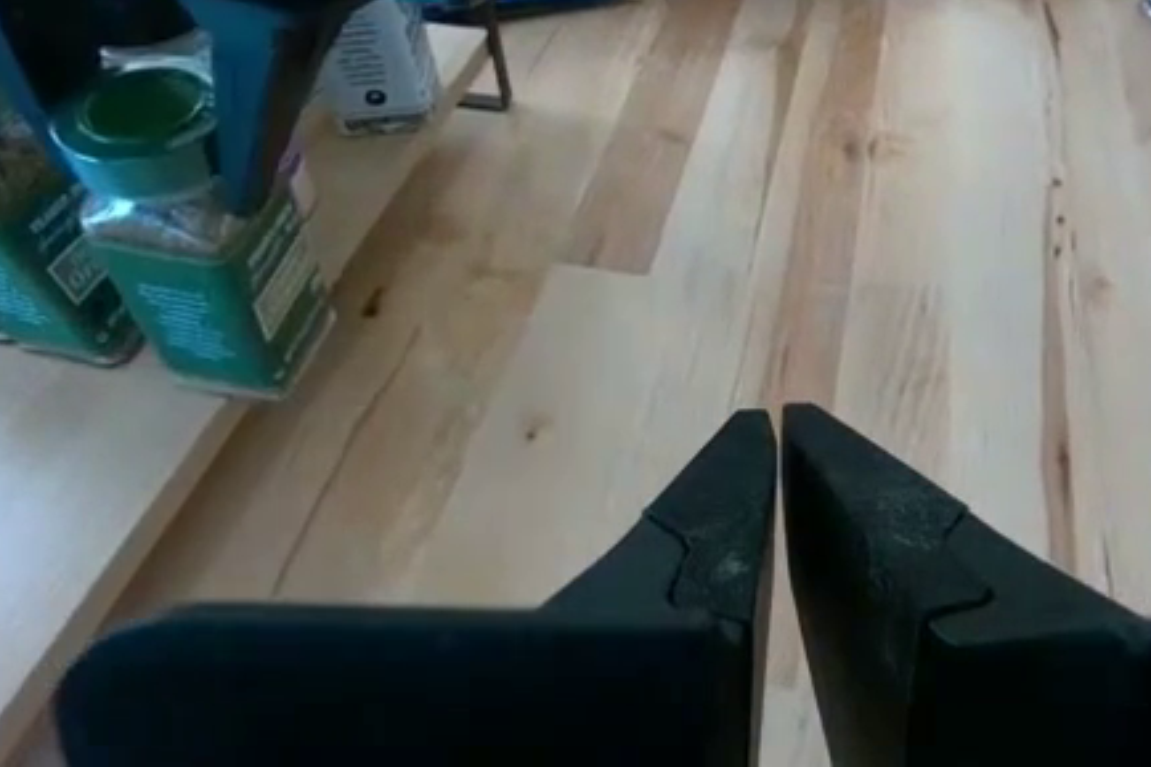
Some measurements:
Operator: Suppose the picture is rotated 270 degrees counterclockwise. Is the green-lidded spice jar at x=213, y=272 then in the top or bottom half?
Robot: top
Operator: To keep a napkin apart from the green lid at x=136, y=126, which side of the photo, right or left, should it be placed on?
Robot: right
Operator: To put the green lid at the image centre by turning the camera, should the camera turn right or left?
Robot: left
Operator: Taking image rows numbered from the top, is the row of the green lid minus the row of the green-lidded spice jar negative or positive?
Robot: negative
